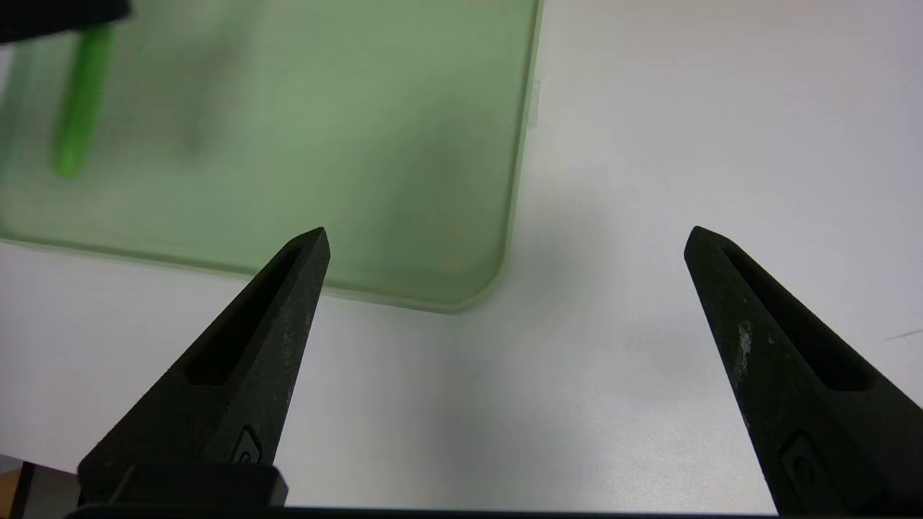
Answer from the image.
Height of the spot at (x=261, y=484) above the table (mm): 212
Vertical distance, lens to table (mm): 264
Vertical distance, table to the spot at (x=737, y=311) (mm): 162
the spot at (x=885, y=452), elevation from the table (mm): 192
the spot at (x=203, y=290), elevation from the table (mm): 0
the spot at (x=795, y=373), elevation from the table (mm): 180
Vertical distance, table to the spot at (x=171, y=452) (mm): 210
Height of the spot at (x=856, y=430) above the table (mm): 191
